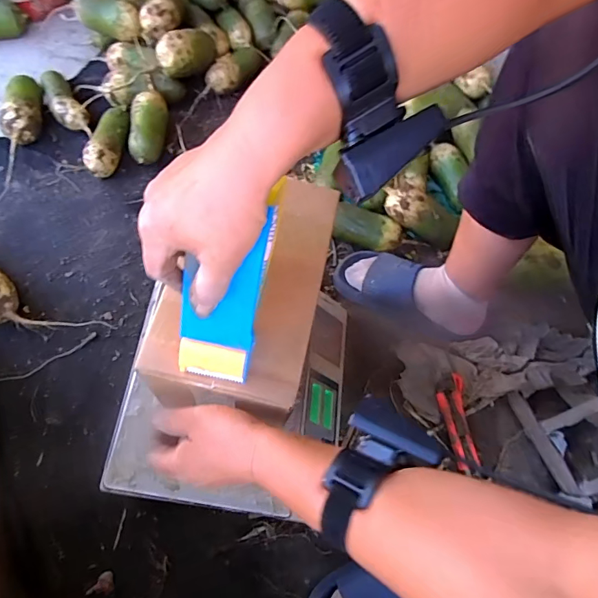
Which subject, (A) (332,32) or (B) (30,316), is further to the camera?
(B) (30,316)

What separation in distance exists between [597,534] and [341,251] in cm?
61.5

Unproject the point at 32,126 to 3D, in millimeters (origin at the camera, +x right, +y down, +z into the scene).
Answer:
(-514, -330, 796)

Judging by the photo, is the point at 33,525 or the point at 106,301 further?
the point at 106,301

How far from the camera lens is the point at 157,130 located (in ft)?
2.65

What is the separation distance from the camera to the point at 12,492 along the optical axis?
1.753 ft

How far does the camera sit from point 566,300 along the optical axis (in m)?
0.80

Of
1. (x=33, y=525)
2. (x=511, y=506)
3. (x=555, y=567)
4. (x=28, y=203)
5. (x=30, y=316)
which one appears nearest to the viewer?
(x=555, y=567)

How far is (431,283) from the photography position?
0.69 meters

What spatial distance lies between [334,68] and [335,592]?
1.935ft

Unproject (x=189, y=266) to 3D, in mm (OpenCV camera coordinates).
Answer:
(-84, -24, 316)

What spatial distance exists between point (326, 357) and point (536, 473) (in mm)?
358

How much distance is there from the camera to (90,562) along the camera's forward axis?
51.9 cm

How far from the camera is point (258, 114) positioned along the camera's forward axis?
0.26 m

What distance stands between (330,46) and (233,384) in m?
0.26

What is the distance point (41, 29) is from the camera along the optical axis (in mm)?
986

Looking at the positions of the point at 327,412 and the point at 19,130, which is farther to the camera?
the point at 19,130

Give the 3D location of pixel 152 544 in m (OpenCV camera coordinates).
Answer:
(-0.202, 0.339, 0.542)

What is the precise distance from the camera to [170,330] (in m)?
0.38

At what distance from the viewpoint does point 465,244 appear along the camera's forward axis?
25.20 inches

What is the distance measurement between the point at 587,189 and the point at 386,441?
1.010ft

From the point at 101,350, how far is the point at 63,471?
0.19m

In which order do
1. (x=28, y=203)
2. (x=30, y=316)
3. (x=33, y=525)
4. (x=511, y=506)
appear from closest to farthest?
(x=511, y=506)
(x=33, y=525)
(x=30, y=316)
(x=28, y=203)
